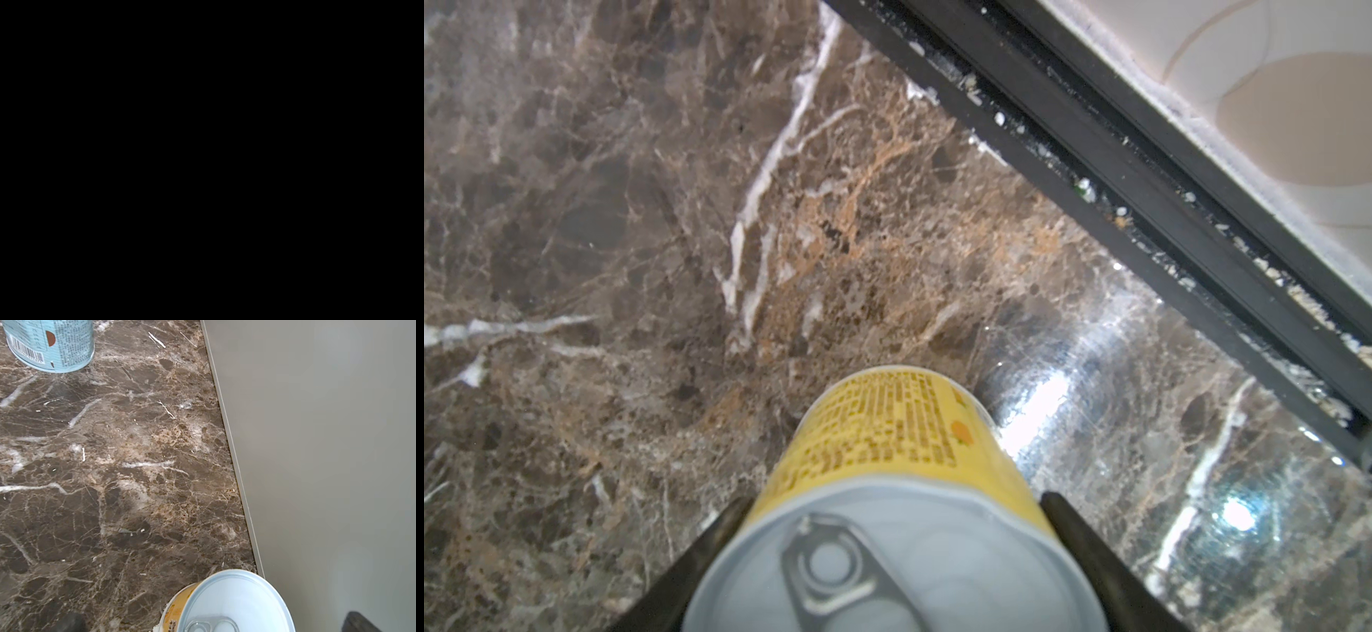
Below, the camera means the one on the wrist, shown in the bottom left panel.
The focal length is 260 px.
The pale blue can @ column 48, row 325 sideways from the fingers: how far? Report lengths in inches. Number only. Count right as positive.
-5.1
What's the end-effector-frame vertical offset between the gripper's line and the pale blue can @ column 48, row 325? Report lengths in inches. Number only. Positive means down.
-4.0
